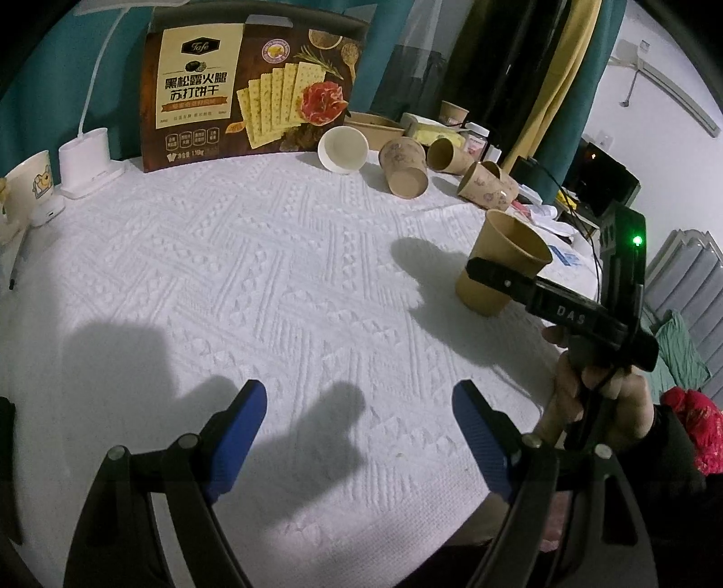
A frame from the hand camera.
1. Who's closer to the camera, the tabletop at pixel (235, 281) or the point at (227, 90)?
the tabletop at pixel (235, 281)
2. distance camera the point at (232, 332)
~169 mm
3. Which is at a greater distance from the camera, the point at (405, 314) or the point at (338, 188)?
the point at (338, 188)
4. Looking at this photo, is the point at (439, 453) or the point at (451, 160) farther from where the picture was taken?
the point at (451, 160)
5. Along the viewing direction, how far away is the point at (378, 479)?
~133 mm
